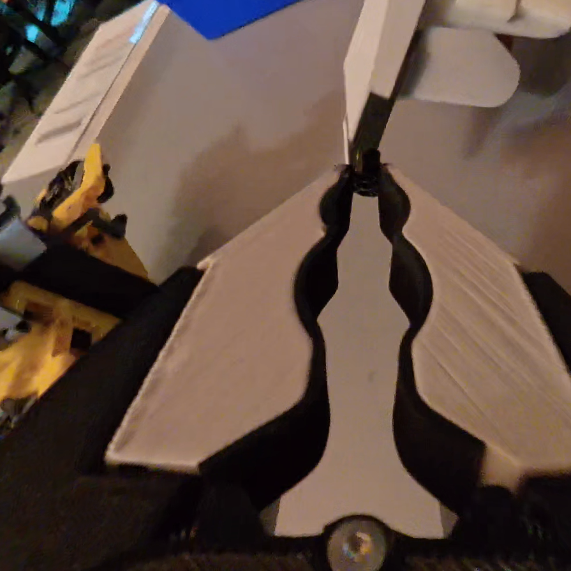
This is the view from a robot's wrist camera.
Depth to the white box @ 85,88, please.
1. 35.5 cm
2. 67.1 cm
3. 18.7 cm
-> 2
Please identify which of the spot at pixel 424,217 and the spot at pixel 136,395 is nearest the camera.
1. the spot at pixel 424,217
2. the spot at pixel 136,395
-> 2
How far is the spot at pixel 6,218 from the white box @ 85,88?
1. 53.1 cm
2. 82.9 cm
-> 1
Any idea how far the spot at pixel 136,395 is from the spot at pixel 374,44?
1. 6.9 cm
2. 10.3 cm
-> 2
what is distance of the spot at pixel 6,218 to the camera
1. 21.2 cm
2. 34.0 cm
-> 1
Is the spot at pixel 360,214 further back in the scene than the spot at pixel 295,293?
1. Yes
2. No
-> 1
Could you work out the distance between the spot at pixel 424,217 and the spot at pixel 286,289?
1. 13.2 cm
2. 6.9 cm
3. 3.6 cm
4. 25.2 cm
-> 3
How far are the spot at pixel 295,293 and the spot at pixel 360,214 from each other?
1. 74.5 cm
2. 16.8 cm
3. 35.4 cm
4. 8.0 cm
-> 2
